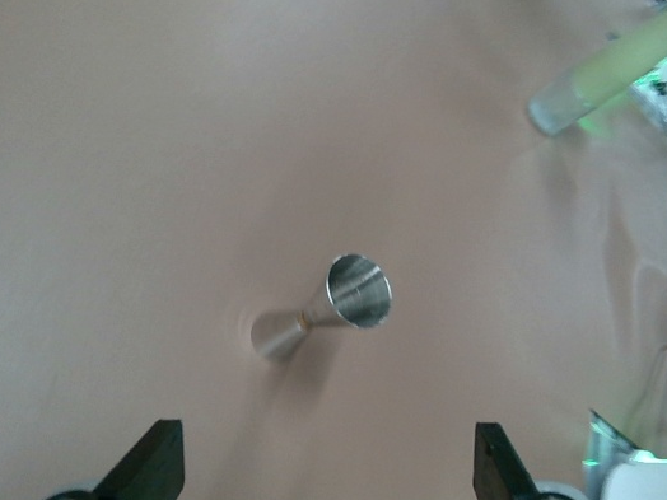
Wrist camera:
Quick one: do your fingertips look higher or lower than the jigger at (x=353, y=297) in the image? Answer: lower
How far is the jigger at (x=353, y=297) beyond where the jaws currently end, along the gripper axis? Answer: 0.146 m
